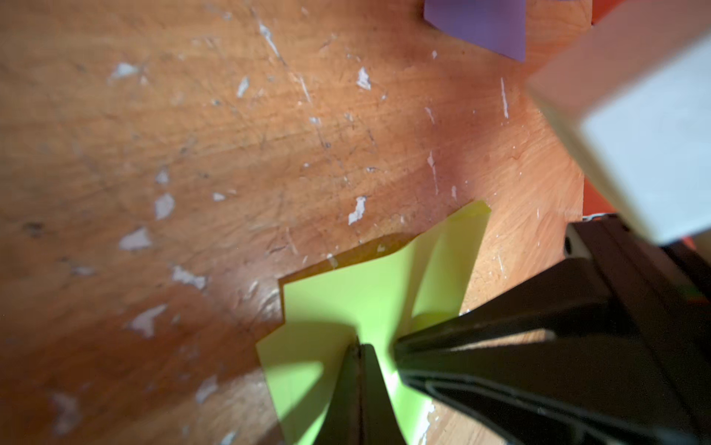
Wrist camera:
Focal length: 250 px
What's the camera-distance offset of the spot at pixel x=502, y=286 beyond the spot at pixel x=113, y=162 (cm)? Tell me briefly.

Something like 15.4 centimetres.

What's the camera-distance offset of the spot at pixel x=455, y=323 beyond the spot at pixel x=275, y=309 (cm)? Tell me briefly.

Something like 2.4 centimetres.

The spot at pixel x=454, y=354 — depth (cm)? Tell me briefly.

Somewhere near 9.2 centimetres.

